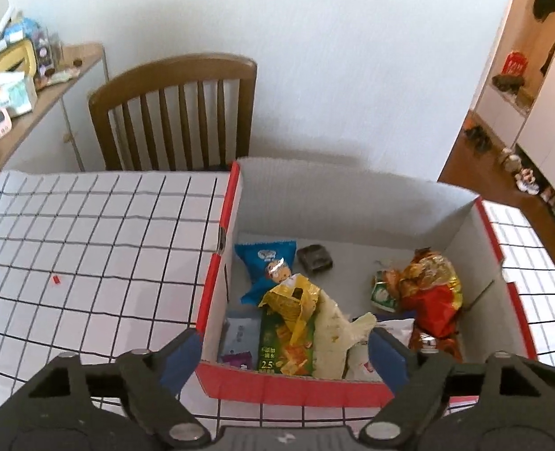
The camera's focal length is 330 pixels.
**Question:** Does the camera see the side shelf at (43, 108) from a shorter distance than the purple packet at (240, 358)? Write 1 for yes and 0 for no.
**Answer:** 0

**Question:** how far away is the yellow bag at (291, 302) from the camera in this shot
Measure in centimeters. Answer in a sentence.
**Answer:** The yellow bag at (291, 302) has a depth from the camera of 27.0 cm.

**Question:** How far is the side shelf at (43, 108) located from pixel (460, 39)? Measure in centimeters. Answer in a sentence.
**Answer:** The actual distance between the side shelf at (43, 108) and pixel (460, 39) is close to 122.5 cm.

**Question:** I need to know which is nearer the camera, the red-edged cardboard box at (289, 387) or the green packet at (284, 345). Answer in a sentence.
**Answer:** Measured from the camera, the closer of the red-edged cardboard box at (289, 387) and the green packet at (284, 345) is the red-edged cardboard box.

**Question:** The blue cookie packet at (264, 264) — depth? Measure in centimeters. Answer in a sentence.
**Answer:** From the viewpoint of this photo, the blue cookie packet at (264, 264) is 33.4 cm away.

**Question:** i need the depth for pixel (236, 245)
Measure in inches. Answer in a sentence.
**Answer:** The camera sees pixel (236, 245) at a depth of 14.3 in.

